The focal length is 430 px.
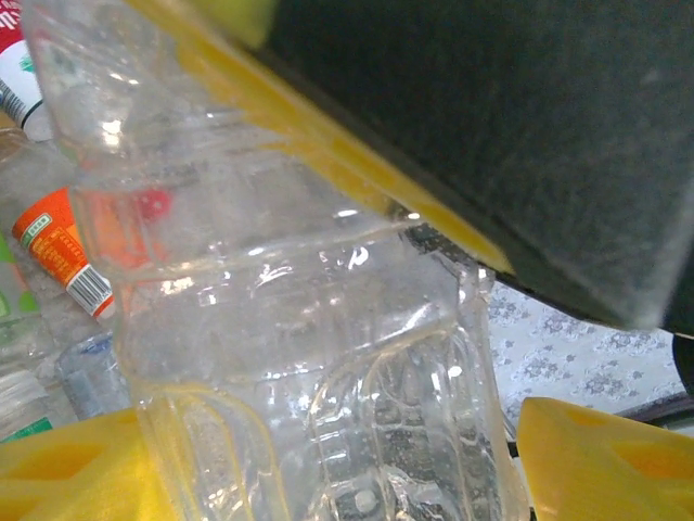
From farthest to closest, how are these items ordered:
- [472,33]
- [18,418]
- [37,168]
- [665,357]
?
[665,357] > [37,168] > [18,418] > [472,33]

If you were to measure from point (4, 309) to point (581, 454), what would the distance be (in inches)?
10.37

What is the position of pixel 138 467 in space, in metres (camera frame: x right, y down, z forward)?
(-0.035, 0.034, 0.069)

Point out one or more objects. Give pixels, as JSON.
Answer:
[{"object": "ribbed clear bottle", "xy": [293, 315]}]

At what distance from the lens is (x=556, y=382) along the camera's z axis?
0.636 meters

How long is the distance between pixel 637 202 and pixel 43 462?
0.088 meters

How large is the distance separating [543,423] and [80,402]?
0.287 m

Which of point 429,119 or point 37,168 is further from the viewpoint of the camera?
point 37,168

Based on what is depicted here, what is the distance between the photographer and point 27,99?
29.1cm

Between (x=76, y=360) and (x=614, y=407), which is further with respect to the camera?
(x=614, y=407)

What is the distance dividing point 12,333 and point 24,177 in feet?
0.498

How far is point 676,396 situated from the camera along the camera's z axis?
582 millimetres

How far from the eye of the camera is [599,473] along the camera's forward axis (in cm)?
6.3

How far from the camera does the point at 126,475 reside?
6.6 centimetres

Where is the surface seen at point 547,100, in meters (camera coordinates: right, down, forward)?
(0.013, -0.010, 0.027)

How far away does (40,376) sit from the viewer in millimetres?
232

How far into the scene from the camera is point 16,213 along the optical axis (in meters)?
0.296

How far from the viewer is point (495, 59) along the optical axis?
0.027 m
